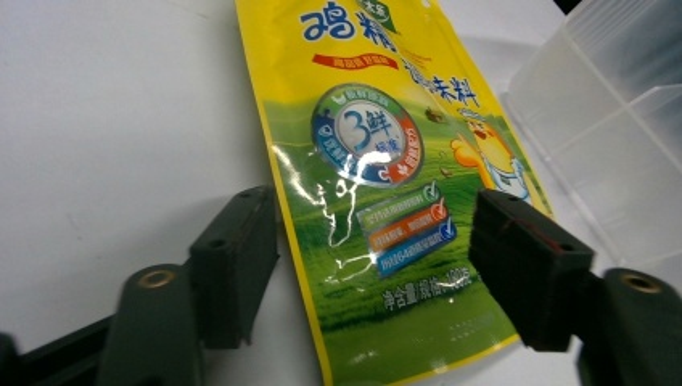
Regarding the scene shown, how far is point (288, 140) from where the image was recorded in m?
0.117

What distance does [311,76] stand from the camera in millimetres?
132

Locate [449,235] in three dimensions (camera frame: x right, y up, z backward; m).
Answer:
(0.037, -0.014, -0.118)

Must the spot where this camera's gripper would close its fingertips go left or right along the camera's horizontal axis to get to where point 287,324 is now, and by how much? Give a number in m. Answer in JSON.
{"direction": "left", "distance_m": 0.025}

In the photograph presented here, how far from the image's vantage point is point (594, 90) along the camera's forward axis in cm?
20.2

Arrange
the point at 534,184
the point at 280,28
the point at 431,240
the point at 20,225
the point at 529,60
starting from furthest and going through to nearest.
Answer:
the point at 529,60
the point at 534,184
the point at 280,28
the point at 431,240
the point at 20,225

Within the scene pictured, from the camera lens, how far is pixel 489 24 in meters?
0.300

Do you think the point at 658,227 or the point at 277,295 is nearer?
the point at 277,295

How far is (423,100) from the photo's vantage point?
0.149m

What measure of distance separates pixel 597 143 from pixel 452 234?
0.487 ft

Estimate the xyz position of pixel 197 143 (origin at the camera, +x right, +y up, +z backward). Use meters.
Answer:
(-0.048, 0.016, -0.116)

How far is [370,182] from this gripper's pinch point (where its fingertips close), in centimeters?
1.1

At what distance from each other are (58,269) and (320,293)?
6.5 centimetres

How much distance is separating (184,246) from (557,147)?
0.228 metres

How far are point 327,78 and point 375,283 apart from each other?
78 millimetres

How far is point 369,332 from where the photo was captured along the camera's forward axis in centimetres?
9.8

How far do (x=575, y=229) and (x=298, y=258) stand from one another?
0.183 meters

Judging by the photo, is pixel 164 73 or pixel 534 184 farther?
pixel 534 184

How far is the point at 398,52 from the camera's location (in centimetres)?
16.1

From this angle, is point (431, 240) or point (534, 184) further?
point (534, 184)

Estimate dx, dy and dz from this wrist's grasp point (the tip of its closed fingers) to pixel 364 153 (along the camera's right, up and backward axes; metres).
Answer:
(-0.002, 0.021, -0.007)

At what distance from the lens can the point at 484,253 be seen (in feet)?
0.296

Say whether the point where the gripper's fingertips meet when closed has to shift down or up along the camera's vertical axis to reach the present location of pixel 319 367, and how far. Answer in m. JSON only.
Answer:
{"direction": "down", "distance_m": 0.043}

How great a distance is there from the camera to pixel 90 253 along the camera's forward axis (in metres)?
0.088

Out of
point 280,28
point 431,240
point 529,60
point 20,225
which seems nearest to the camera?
point 20,225

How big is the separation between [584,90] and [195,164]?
0.721 feet

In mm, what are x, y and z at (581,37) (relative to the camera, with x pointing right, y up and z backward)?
(142, 92, -204)
